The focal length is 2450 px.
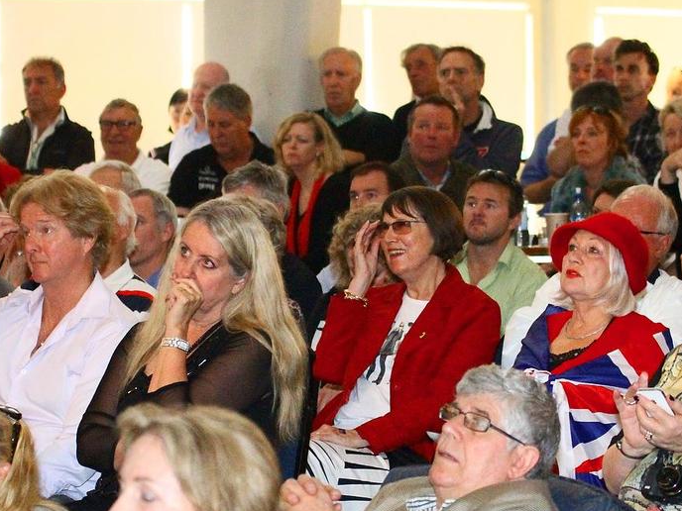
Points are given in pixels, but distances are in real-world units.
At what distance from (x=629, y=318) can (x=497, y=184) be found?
256 centimetres

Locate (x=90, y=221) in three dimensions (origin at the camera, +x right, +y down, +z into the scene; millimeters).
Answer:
(-711, -97, 6942)

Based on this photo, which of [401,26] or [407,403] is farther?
[401,26]

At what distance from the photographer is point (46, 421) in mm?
6566

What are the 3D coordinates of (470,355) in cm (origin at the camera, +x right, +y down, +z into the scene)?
(38, 29, 723)

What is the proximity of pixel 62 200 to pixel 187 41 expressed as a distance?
498 inches

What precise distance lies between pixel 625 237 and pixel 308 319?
1.95 meters

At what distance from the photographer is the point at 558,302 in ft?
23.8

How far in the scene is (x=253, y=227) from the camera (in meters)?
6.15

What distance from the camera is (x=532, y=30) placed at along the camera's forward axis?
70.1ft

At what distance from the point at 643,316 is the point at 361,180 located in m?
3.44

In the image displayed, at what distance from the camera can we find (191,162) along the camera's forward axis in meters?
12.6

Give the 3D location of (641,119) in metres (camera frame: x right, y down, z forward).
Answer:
(1.58, -0.71, 12.84)

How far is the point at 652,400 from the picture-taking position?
5147 millimetres

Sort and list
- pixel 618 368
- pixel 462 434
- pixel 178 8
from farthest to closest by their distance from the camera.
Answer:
1. pixel 178 8
2. pixel 618 368
3. pixel 462 434

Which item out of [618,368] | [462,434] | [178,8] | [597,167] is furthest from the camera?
[178,8]

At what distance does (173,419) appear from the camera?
12.2 ft

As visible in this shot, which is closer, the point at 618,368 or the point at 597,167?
the point at 618,368

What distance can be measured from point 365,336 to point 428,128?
136 inches

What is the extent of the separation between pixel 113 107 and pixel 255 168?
305 cm

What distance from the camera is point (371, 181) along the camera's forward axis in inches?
399

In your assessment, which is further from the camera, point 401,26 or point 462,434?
point 401,26

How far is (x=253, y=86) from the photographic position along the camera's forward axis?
569 inches
